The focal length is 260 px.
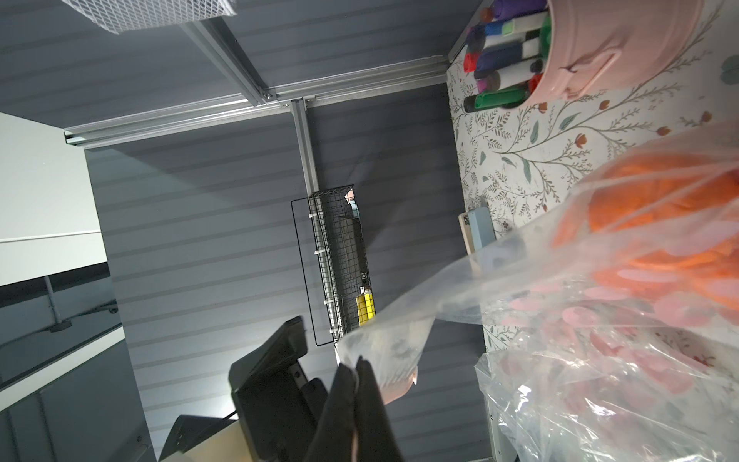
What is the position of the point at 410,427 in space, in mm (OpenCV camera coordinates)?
(148, 529, 731)

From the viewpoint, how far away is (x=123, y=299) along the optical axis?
2.239 ft

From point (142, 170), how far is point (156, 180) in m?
0.04

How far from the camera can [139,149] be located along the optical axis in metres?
0.66

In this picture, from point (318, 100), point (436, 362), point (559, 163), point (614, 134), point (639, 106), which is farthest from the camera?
point (436, 362)

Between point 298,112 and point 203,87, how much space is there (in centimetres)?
20.7

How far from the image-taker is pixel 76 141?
2.086ft

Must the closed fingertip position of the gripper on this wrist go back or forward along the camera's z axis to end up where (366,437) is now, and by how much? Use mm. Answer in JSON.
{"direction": "back", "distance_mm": 34}

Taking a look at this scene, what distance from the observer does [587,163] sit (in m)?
0.30

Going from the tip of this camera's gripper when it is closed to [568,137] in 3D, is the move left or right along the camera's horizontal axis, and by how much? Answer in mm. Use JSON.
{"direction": "right", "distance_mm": 258}

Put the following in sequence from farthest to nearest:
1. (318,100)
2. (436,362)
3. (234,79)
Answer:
(436,362), (318,100), (234,79)

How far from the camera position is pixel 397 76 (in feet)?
2.10

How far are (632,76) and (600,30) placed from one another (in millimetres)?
61

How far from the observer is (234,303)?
0.69 meters

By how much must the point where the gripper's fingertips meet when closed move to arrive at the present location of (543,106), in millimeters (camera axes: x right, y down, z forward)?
(249, -202, 252)

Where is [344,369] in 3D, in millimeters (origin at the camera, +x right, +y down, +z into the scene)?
(-5, 44, 86)

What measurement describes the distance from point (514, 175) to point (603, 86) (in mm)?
219

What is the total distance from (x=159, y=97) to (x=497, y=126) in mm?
705

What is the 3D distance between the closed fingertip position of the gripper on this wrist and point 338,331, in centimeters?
62.4

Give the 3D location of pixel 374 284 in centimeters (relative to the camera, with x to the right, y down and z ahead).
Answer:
(4.3, 14.3, 69.5)

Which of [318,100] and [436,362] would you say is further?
[436,362]

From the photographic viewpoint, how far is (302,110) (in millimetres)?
643

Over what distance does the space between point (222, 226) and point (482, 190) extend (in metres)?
0.63

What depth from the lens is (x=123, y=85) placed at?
510mm

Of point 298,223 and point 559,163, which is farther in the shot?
point 298,223

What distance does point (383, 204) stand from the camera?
681mm
